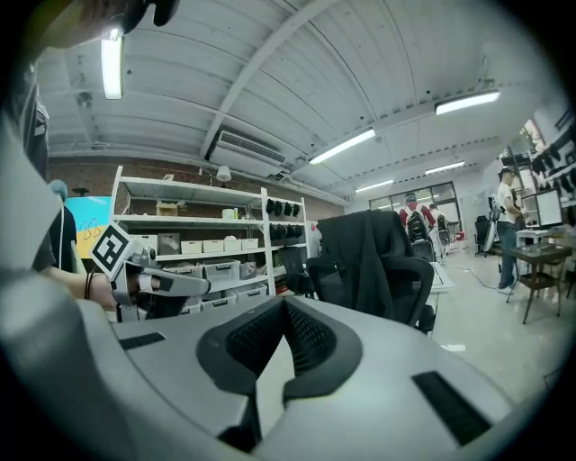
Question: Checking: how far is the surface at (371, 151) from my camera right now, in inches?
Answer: About 105.9 in.

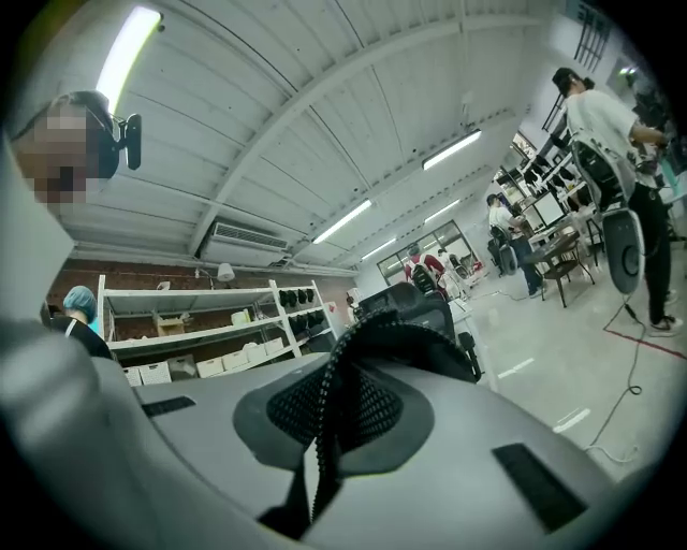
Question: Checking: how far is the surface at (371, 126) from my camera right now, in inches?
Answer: About 63.7 in.

